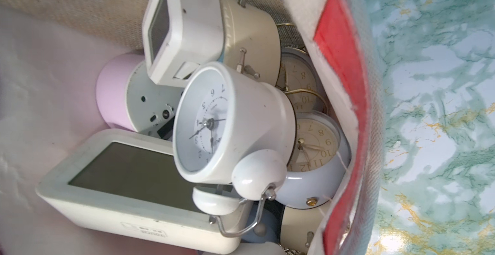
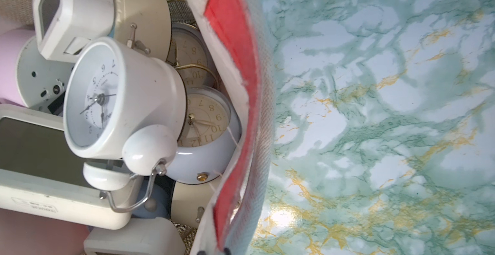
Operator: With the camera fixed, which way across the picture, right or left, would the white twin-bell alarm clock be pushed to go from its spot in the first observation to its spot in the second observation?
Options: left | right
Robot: left
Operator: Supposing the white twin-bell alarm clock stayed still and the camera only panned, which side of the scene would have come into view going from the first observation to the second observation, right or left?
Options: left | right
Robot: right
